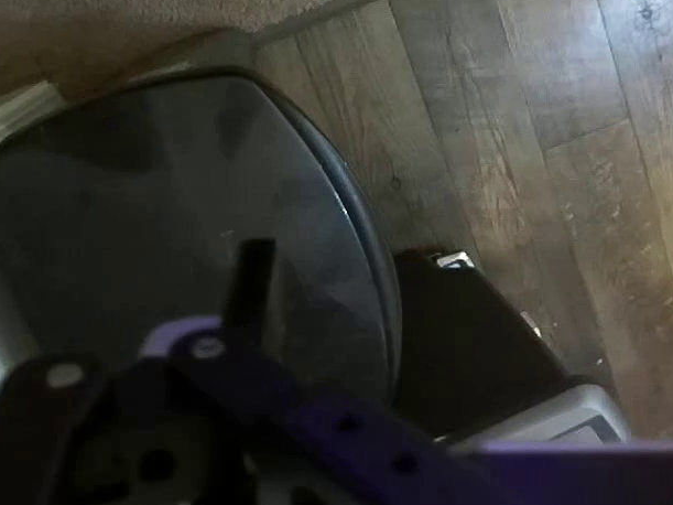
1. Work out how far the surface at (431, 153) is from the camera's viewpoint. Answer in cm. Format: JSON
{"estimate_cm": 137.4}
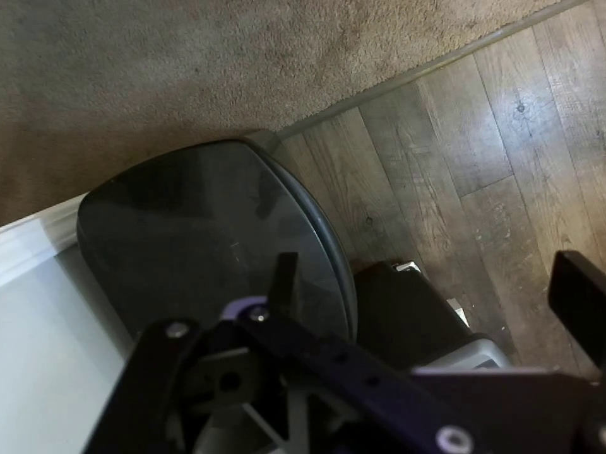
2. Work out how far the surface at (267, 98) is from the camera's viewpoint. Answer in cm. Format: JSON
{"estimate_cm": 117.7}
